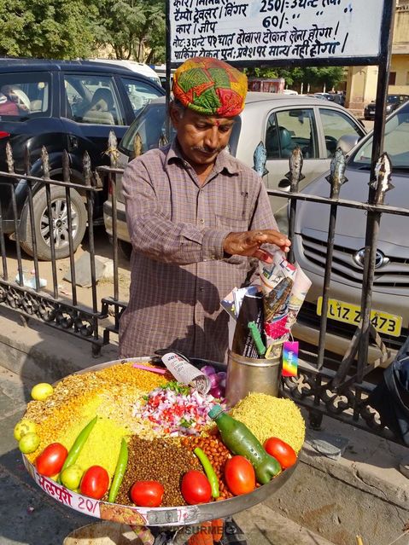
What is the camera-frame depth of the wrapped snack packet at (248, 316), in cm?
184.8
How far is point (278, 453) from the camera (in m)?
1.676
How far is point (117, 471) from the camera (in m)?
1.609
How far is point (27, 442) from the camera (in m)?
1.690
